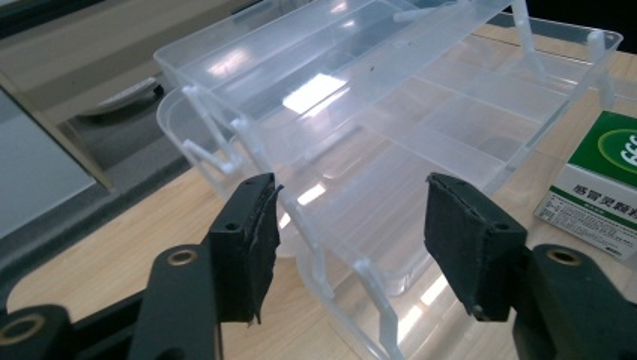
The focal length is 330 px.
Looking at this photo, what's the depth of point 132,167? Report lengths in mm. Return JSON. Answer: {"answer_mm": 1513}
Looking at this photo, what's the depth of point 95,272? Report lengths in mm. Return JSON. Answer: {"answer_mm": 337}
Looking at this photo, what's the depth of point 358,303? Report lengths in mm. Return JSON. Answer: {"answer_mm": 352}
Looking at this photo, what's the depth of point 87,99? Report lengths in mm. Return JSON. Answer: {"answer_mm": 1130}
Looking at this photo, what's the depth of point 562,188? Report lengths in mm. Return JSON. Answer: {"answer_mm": 331}
